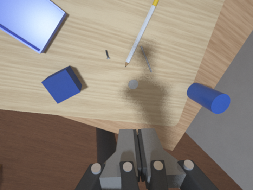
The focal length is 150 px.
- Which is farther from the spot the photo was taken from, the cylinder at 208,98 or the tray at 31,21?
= cylinder
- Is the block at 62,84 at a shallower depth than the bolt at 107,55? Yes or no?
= Yes
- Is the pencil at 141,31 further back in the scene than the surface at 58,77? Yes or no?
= Yes
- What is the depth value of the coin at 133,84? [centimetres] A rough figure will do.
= 35
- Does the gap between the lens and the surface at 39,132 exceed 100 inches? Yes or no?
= No
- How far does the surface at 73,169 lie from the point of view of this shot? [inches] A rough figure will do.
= 57
